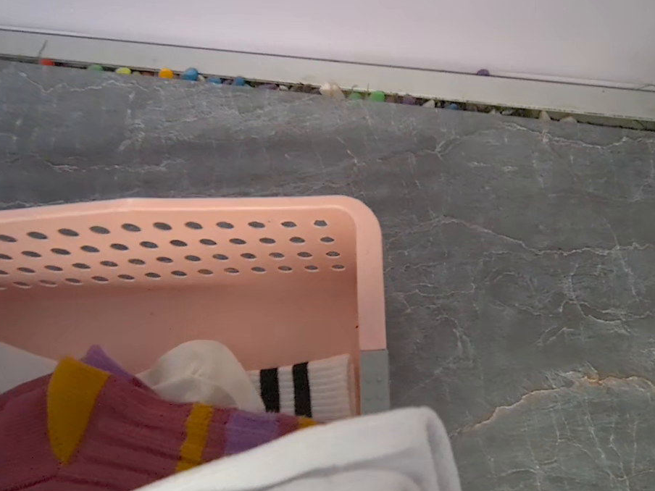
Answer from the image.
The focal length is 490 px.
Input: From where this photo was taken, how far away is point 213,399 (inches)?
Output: 10.2
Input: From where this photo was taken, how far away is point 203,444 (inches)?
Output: 9.4
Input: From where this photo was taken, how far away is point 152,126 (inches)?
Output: 14.2
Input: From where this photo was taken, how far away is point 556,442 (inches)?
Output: 9.3
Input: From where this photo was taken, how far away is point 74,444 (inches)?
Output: 9.9
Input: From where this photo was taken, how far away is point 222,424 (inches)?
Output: 9.5
